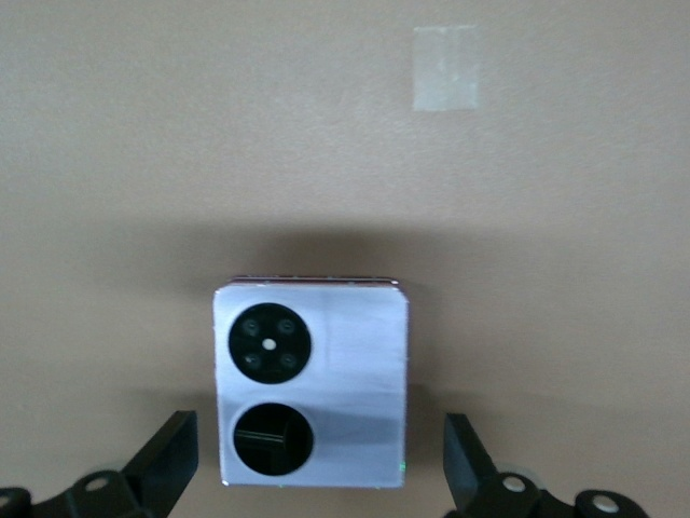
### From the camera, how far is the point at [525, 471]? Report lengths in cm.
Around 18.1 centimetres.

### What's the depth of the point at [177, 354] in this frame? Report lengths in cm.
It's about 17.6 centimetres away.

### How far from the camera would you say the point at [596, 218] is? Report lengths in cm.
I'd estimate 16.3 centimetres.

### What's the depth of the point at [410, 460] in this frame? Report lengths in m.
Roughly 0.183 metres.

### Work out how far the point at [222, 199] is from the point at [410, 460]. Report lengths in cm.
About 13.7 centimetres.

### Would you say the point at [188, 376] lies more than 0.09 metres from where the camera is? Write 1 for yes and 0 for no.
1

